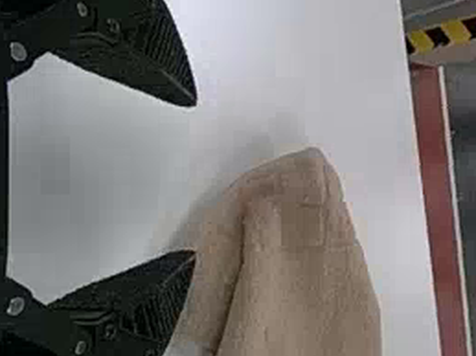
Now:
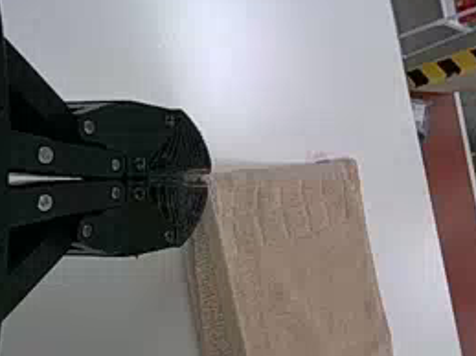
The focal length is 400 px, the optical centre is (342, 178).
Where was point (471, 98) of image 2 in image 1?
[454, 75]
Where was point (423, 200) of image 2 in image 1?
[411, 160]
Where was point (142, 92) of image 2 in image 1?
out of view
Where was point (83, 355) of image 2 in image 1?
out of view
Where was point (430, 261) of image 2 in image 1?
[415, 231]
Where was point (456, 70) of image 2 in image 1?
[444, 41]
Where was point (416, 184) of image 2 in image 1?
[405, 139]
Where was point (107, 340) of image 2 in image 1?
out of view
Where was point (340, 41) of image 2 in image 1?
out of view
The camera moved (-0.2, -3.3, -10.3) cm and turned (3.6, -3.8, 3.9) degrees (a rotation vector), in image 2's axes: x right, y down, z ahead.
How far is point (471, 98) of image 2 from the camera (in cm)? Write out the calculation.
Match in image 1: (454, 75)
Lens distortion: small
With the camera's turn undone = (454, 75) rotated by (-3.6, 3.8, -3.9) degrees = (475, 91)
Parallax in y = 91 - 98 = -7 px, too small to triangulate
Depth ≈ 329.6 cm
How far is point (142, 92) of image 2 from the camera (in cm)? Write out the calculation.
Match in image 1: out of view, so can't triangulate
Depth ≈ 32.6 cm
